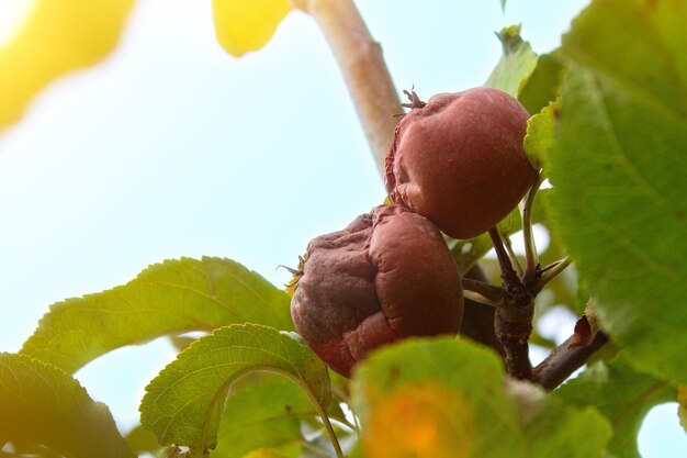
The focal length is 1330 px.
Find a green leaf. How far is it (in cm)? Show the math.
Location: (157, 310)
Edges: (25, 343), (280, 290)
Size in pixels = sqrt((280 - 25)**2 + (343 - 290)**2) = 260 px
Physical size ~ 8.7 cm
Depth = focal length * physical size / size in pixels = 1330 * 8.7 / 260 = 44.5 cm
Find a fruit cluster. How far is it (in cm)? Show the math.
Location: (405, 235)
Edges: (322, 358), (508, 95)
Size in pixels = sqrt((508 - 322)**2 + (358 - 95)**2) = 322 px
Physical size ~ 8.8 cm
Depth = focal length * physical size / size in pixels = 1330 * 8.8 / 322 = 36.3 cm
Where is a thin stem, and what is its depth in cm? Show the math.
Location: (530, 235)
Edges: (529, 286), (538, 175)
Size in pixels = sqrt((538 - 529)**2 + (286 - 175)**2) = 111 px
Physical size ~ 3.3 cm
Depth = focal length * physical size / size in pixels = 1330 * 3.3 / 111 = 39.5 cm
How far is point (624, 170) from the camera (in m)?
0.305
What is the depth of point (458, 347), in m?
0.282
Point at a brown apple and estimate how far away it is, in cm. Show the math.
Location: (376, 287)
Edges: (297, 326), (447, 249)
Size in pixels = sqrt((447 - 297)**2 + (326 - 249)**2) = 169 px
Physical size ~ 4.5 cm
Depth = focal length * physical size / size in pixels = 1330 * 4.5 / 169 = 35.4 cm
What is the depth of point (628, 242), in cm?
31.2
